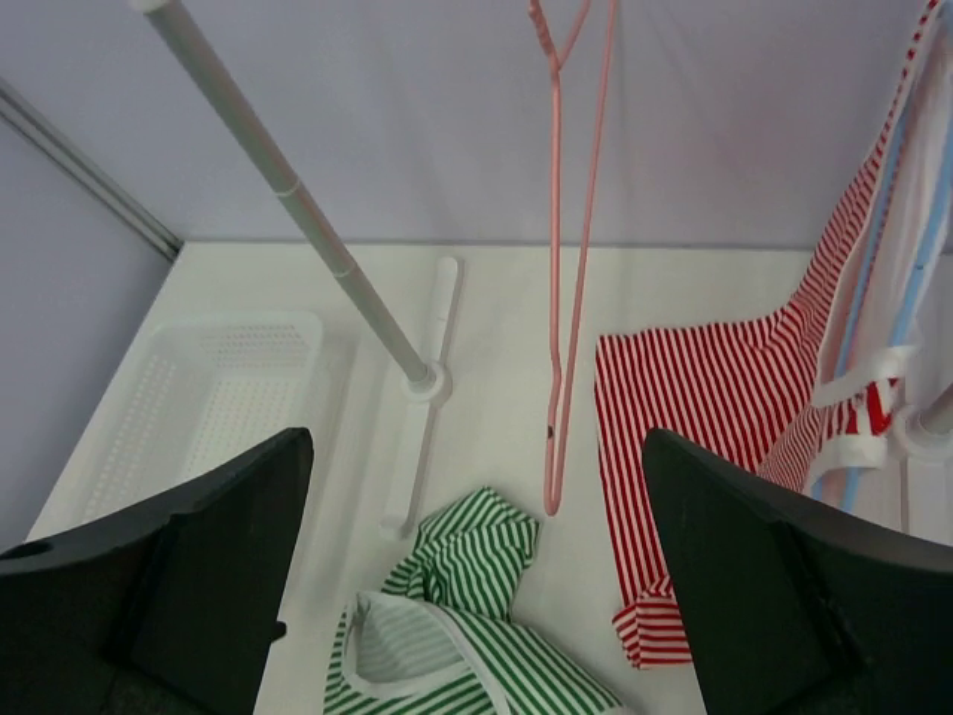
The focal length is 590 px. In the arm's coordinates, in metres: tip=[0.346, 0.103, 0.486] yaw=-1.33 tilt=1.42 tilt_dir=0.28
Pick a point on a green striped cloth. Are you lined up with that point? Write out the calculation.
Green striped cloth: at (432, 644)
Going straight down, the gripper lands at: (612, 638)
Gap right in the picture ≈ -0.157 m
Gap up in the picture ≈ -0.006 m
Picture right, in the arm's axes = (cos(yaw), sin(yaw)) = (cos(-1.33), sin(-1.33)) = (0.238, -0.971)
Picture up, in the arm's axes = (-sin(yaw), cos(yaw)) = (0.971, 0.238)
Move = gap right × picture right + gap up × picture up = -0.157 × (0.238, -0.971) + (-0.006) × (0.971, 0.238) = (-0.043, 0.151) m
Target = tip + move = (0.346, 0.103) + (-0.043, 0.151) = (0.303, 0.254) m
Distance to move = √((-0.043)² + 0.151²) = 0.157 m
Lined up (within 0.02 m)? 0.157 ≥ 0.02, so no
